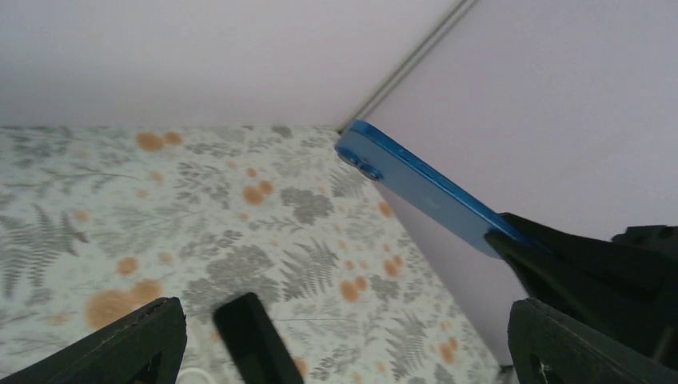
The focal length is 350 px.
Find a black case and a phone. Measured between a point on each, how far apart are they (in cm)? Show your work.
Black case: at (251, 336), depth ≈ 44.7 cm
Phone: at (416, 188), depth ≈ 21.0 cm
Difference across the image ≈ 24.9 cm
Depth difference = 44.7 - 21.0 = 23.7 cm
Straight-line distance = √(difference across the image² + depth difference²) = √(24.9² + 23.7²) = 34.4 cm
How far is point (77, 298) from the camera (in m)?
0.360
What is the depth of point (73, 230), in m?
0.396
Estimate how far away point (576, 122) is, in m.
0.679
